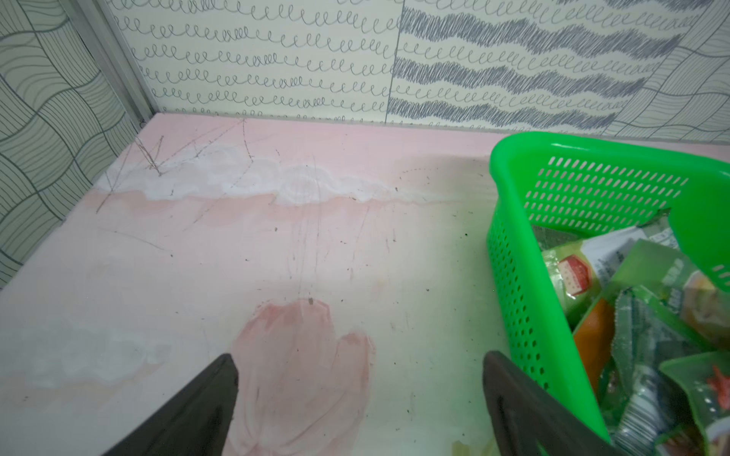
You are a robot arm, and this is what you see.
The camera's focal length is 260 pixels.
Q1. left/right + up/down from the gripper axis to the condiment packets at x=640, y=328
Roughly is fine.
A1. 164 millimeters to the right, 32 millimeters down

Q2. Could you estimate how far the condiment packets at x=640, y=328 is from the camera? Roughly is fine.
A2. ~149 millimeters

